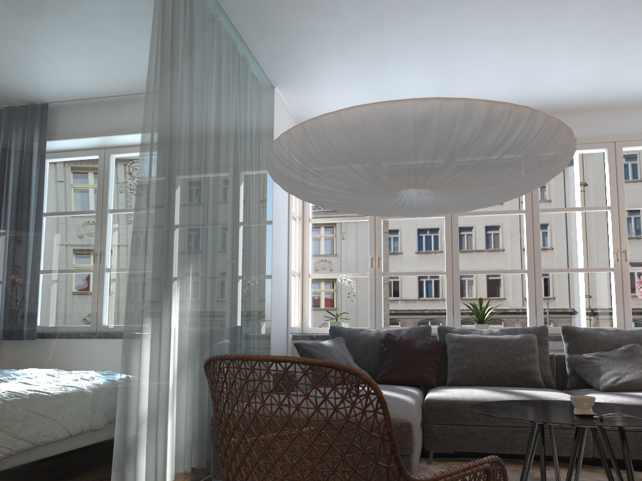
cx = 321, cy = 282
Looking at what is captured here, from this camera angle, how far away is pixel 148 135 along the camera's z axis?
98.9 inches

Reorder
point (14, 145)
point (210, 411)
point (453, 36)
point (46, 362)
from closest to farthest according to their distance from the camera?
point (14, 145), point (46, 362), point (210, 411), point (453, 36)

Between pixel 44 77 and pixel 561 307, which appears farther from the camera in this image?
pixel 561 307

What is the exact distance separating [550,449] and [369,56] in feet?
9.42

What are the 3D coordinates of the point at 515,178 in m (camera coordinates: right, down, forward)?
(0.86, -0.46, 2.45)

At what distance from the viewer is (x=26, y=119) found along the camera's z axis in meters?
1.77

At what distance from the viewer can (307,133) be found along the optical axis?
2242mm

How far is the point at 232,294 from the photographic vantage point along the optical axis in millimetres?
3478

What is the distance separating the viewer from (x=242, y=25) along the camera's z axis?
11.8 feet

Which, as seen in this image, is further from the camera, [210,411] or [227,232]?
[227,232]

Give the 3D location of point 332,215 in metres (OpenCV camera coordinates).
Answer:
(1.35, -7.73, 64.46)

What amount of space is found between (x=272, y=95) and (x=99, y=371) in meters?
2.96

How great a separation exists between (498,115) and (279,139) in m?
0.89

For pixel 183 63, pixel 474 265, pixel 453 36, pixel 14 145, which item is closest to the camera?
pixel 14 145

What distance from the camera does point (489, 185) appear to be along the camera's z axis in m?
2.49

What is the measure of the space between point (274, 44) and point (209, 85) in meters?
0.87

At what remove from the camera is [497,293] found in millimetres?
56776

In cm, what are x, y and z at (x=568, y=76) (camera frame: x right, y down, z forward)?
(190, -158, 426)

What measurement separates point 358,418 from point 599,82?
3.50 meters

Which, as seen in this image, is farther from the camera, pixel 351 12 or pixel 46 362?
pixel 351 12

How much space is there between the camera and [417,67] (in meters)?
4.14

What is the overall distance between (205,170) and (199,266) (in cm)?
56

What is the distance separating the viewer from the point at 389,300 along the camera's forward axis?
2444 inches
